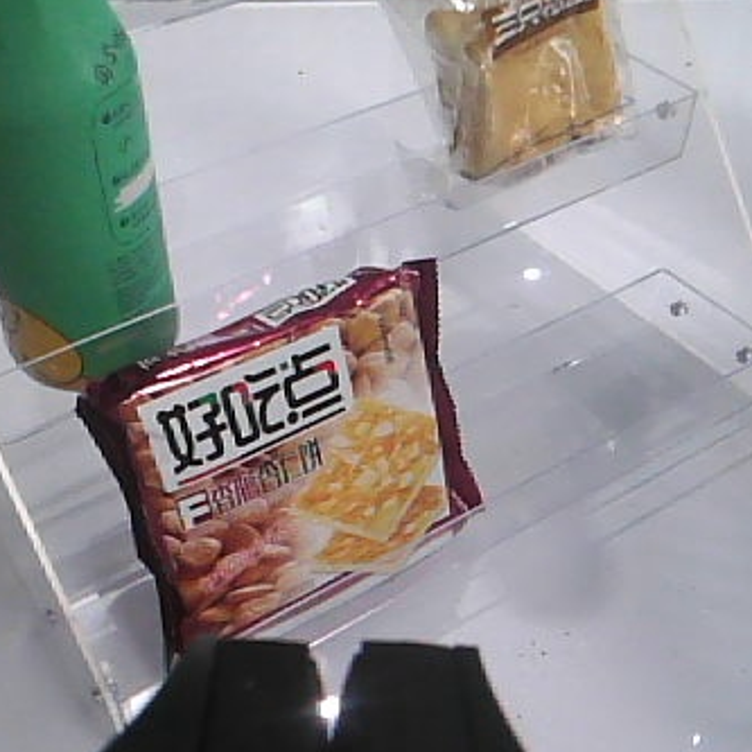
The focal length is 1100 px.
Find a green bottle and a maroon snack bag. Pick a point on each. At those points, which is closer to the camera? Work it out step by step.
Green bottle: at (35, 95), depth ~ 33.3 cm
Maroon snack bag: at (285, 457), depth ~ 40.6 cm
Compare the depths: 33.3 < 40.6
Closer to the camera: green bottle
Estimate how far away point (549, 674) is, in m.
0.440
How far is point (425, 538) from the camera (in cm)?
46.1
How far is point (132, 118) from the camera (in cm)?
35.4
